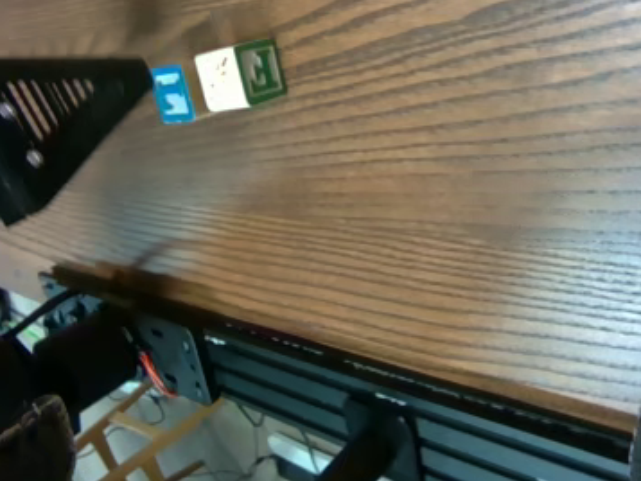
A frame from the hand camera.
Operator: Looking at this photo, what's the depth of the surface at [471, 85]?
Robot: Roughly 0.237 meters.
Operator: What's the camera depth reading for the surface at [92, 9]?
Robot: Roughly 0.383 meters.
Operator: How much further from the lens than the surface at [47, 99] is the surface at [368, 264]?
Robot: Roughly 0.072 meters.
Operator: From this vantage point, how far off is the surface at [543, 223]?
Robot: Roughly 0.241 meters.
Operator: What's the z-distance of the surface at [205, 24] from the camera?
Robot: Roughly 0.322 meters.
